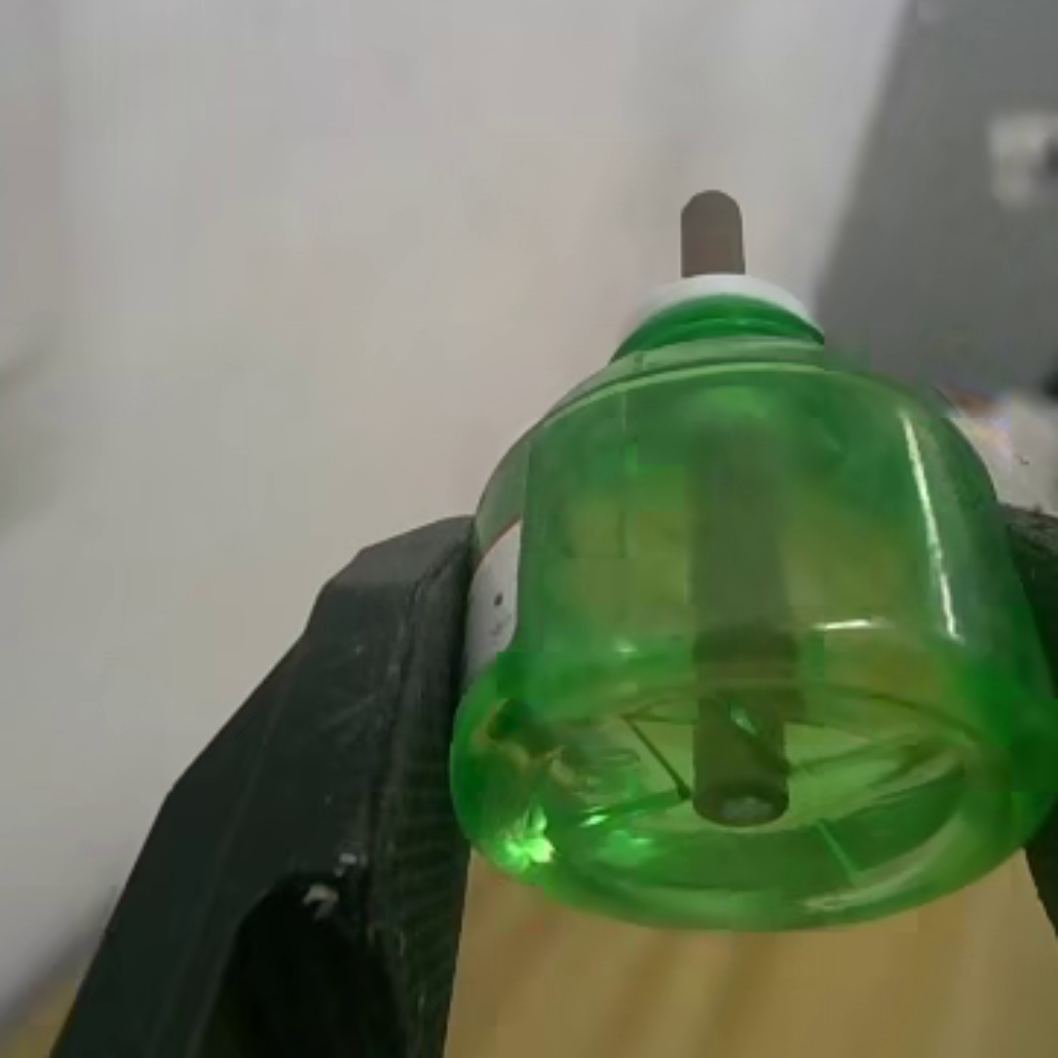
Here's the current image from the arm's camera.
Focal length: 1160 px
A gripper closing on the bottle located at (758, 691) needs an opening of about 38 mm.
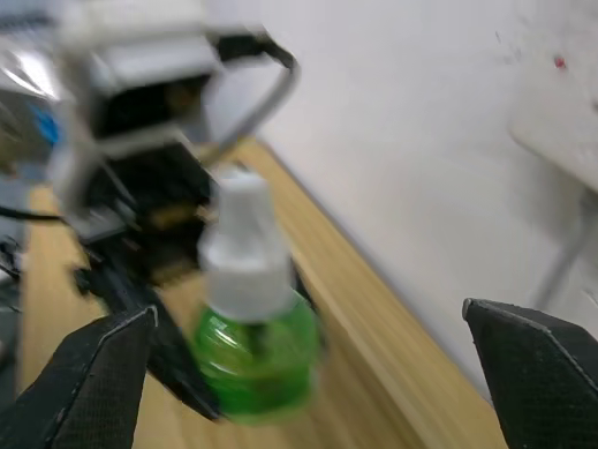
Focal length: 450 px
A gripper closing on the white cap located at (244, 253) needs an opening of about 27 mm.
